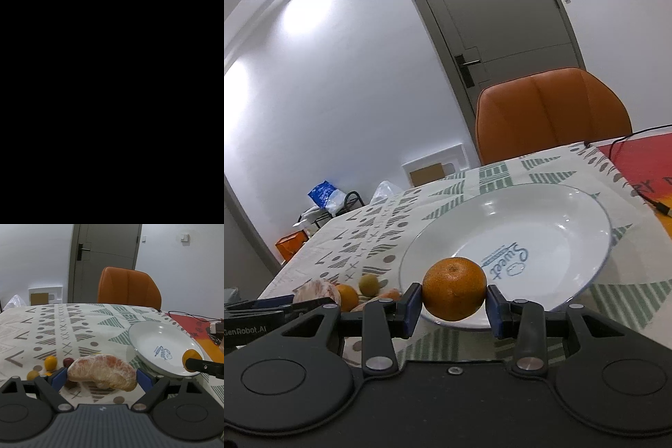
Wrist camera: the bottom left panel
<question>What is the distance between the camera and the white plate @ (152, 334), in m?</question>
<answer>About 0.345 m.</answer>
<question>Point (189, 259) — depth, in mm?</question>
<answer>About 796 mm.</answer>
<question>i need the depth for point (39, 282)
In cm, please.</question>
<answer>About 133.5 cm.</answer>
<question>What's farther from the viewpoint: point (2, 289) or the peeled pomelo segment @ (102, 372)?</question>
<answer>Point (2, 289).</answer>
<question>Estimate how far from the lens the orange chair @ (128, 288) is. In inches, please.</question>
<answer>About 31.6 in.</answer>
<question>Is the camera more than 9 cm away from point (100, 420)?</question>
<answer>No.</answer>
